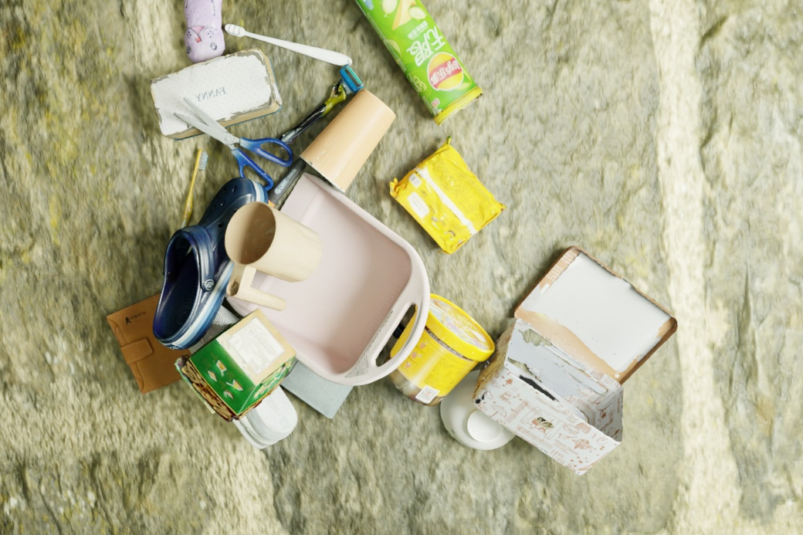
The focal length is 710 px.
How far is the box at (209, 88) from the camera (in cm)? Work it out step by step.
Endpoints: (156, 111), (274, 77)
Actual size ≈ 16.9 cm
Size in the image = √((274 - 156)² + (111 - 77)²) = 123 px
Distance = focal length · actual size / size in the image = 710 · 16.9 / 123 = 97.6 cm
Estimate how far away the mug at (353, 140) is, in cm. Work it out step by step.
Endpoints: (383, 102), (320, 175)
Actual size ≈ 12.8 cm
Size in the image = √((383 - 320)² + (175 - 102)²) = 96 px
Distance = focal length · actual size / size in the image = 710 · 12.8 / 96 = 94.7 cm
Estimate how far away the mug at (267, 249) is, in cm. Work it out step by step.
Endpoints: (271, 205), (271, 309)
Actual size ≈ 13.4 cm
Size in the image = 309 - 205 = 104 px
Distance = focal length · actual size / size in the image = 710 · 13.4 / 104 = 91.5 cm
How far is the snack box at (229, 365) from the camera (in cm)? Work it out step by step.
Endpoints: (200, 397), (277, 330)
Actual size ≈ 13.3 cm
Size in the image = √((277 - 200)² + (397 - 330)²) = 102 px
Distance = focal length · actual size / size in the image = 710 · 13.3 / 102 = 92.6 cm
